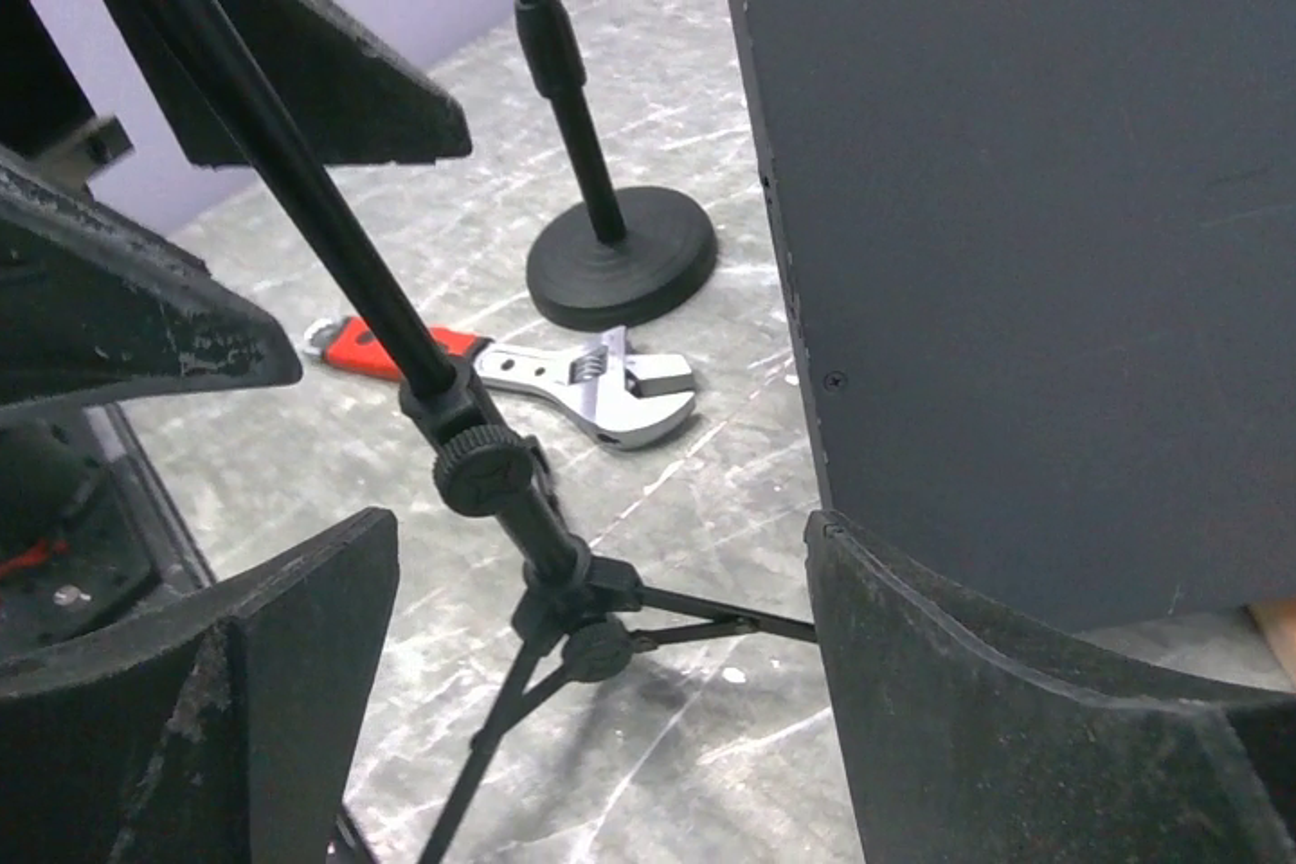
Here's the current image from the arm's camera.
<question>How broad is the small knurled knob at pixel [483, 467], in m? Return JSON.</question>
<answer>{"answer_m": 0.022}</answer>
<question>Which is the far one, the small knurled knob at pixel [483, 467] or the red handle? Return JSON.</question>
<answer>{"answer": "red handle"}</answer>
